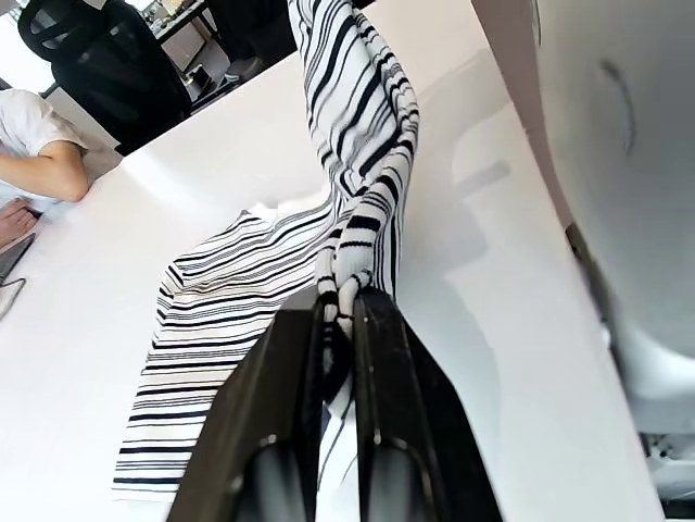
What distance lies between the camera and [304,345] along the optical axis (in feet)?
0.220

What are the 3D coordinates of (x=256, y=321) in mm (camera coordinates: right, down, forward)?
(-69, 31, 241)

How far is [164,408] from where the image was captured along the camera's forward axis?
0.244m

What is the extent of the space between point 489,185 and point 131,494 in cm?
32.5

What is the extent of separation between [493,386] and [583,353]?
0.043 metres

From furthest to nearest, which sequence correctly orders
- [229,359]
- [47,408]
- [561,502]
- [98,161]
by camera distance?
[98,161] → [47,408] → [229,359] → [561,502]

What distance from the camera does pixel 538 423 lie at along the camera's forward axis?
145 mm

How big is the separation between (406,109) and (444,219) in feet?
0.364

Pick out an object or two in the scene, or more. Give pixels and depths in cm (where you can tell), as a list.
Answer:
- black office chair (104,72)
- cloth (365,207): 10.1 cm

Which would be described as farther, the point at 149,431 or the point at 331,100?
the point at 149,431

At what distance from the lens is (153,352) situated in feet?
0.926

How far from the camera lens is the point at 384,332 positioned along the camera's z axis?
0.229 feet

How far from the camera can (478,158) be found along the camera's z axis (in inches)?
9.90

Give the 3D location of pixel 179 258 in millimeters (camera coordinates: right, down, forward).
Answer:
(-186, -24, 360)

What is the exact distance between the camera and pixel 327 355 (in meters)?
0.080

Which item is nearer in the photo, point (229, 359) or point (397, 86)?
point (397, 86)

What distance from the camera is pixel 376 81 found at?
0.140 metres

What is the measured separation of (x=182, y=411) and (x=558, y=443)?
0.748 feet
